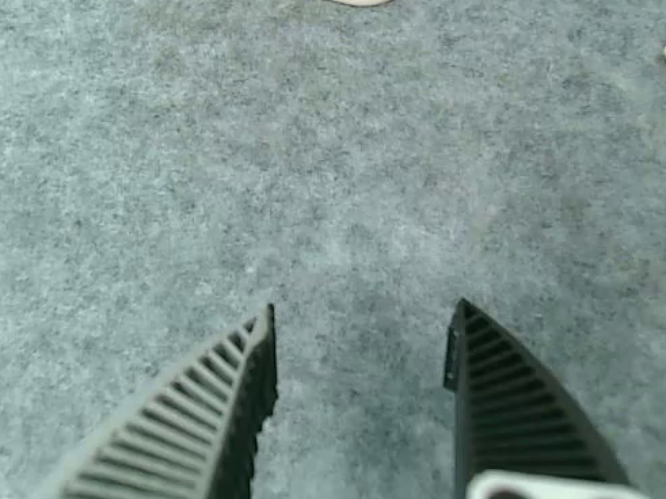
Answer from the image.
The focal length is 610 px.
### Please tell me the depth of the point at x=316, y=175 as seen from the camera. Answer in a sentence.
In camera coordinates, the point at x=316, y=175 has a depth of 7.9 in.

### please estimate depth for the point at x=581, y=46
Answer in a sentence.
The z-distance from the camera to the point at x=581, y=46 is 8.4 in.

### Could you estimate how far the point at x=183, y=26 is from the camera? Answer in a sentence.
As far as I can tell, the point at x=183, y=26 is 8.8 in from the camera.

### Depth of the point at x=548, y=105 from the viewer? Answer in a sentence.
From the viewpoint of this photo, the point at x=548, y=105 is 8.1 in away.

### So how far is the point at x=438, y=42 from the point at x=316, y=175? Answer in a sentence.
Taking depth into account, the point at x=438, y=42 and the point at x=316, y=175 are 2.7 in apart.

